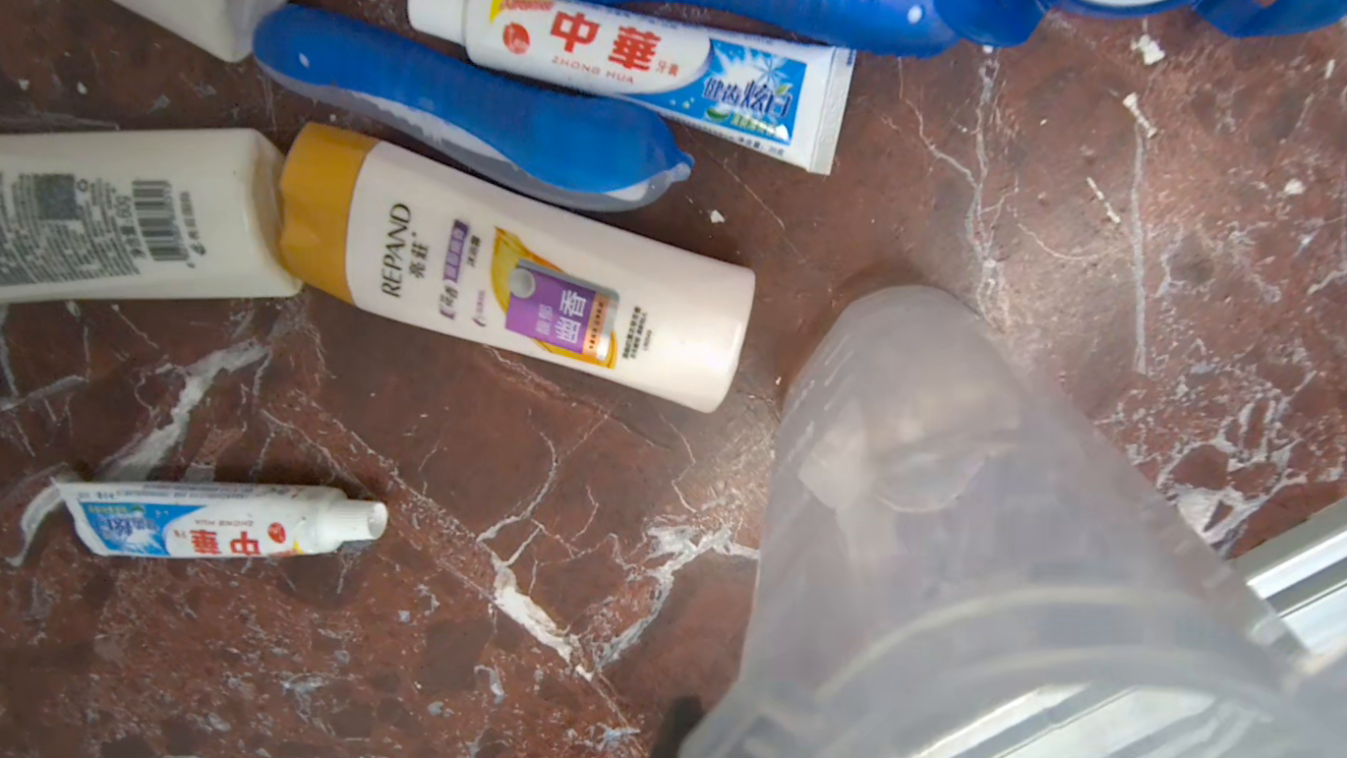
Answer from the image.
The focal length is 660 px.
Question: Measure longest side of the lone tube located at (219, 529).
[A] 1.9 in
[B] 0.4 in
[C] 0.9 in
[D] 4.1 in
Answer: D

Question: Find the real distance, not the image one, between the brush located at (462, 111) and the lone tube located at (219, 529).
[A] 5.7 in
[B] 10.5 in
Answer: A

Question: width of the lone tube located at (219, 529), in inches?
Answer: 0.9 in

Question: Camera distance of the brush located at (462, 111)?
[A] 3.3 in
[B] 6.4 in
Answer: B

Question: the depth at the lone tube located at (219, 529)?
[A] 17.2 in
[B] 8.0 in
Answer: B

